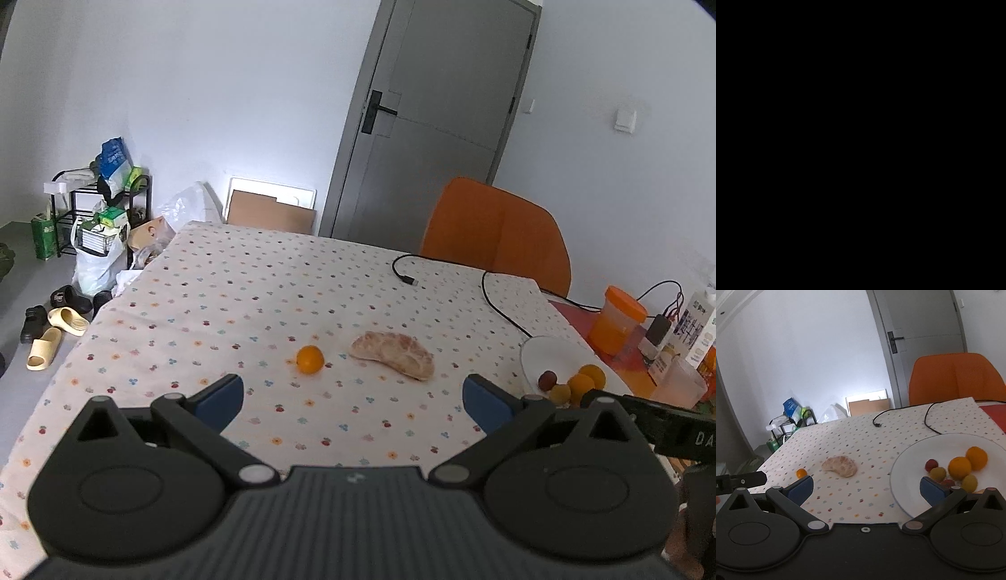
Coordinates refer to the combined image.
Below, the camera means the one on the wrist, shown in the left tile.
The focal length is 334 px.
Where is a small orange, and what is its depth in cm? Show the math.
Location: (309, 359)
Endpoints: (304, 346), (314, 373)
Span in the image = √((314 - 304)² + (373 - 346)²) = 29 px
Physical span ≈ 2.6 cm
Distance from the camera = focal length · physical span / span in the image = 334 · 2.6 / 29 = 29.9 cm
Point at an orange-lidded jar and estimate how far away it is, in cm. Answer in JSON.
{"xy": [617, 319], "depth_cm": 47.4}
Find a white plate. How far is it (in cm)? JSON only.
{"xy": [537, 352], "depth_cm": 37.2}
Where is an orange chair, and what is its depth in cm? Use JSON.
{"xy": [497, 232], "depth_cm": 84.2}
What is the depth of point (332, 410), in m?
0.267
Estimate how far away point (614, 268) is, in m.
0.909
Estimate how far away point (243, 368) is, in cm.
28.0
